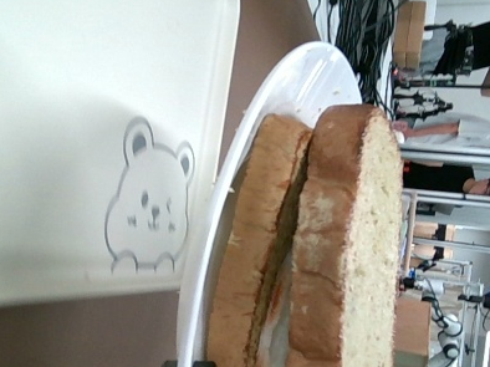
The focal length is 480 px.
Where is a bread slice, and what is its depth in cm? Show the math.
Pixel: (266, 207)
Edges: (224, 255), (278, 267)
Size in the image = sqrt((278 - 224)^2 + (267 - 255)^2) = 55 px
Physical size ≈ 1.9 cm
Distance = focal length * physical size / size in the image = 480 * 1.9 / 55 = 16.6 cm
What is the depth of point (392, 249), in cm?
20.0
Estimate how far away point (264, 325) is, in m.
0.160
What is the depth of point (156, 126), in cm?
33.5
